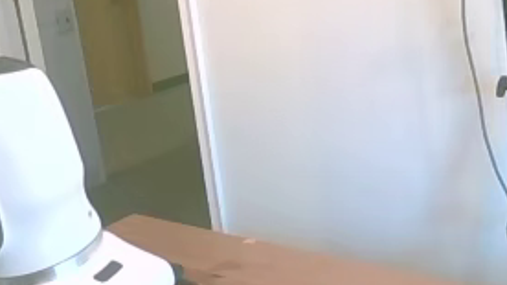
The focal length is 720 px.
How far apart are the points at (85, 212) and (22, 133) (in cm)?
7.5
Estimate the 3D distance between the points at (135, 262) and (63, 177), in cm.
7.6
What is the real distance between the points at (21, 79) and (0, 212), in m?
0.080
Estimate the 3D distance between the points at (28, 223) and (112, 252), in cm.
6.6
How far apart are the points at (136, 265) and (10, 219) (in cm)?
8.9
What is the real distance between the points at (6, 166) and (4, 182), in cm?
1.0
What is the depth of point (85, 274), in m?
0.467
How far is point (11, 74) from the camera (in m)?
0.434
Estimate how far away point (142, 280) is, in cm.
46.6
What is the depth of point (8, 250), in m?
0.448
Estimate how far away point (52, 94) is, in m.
0.457
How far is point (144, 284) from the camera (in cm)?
46.3
